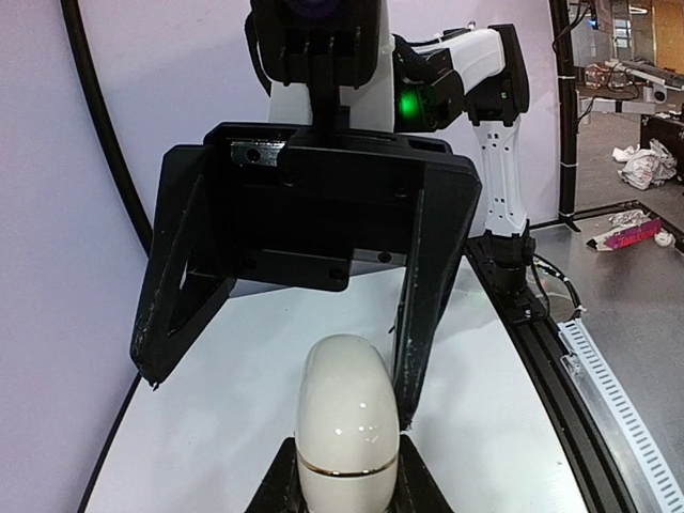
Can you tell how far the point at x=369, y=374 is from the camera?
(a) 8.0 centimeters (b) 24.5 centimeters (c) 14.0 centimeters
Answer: a
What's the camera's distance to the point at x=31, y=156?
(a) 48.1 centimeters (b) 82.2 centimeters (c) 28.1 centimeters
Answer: a
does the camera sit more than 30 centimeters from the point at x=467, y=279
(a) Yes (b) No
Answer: a
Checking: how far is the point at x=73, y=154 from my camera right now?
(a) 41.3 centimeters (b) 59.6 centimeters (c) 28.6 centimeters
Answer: b
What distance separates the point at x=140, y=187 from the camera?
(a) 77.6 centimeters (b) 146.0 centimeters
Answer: a
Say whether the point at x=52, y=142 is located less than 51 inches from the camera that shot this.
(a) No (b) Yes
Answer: b
